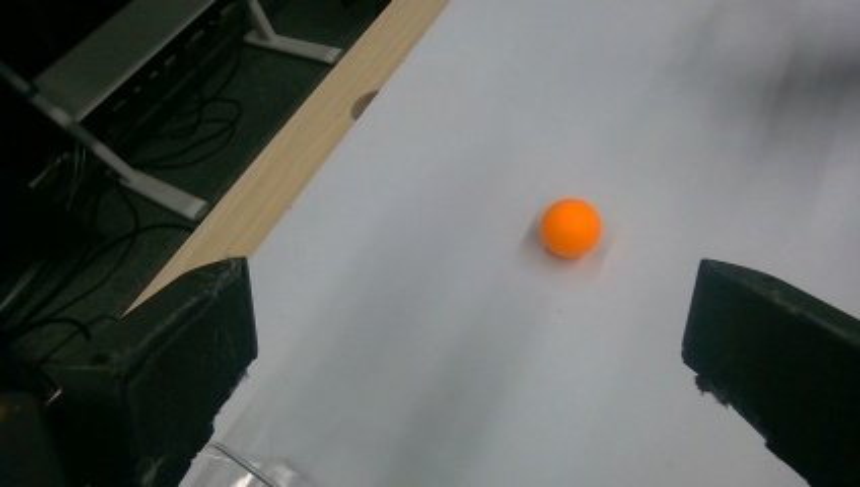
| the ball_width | 4.1 centimeters. |
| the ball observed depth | 29.1 centimeters. |
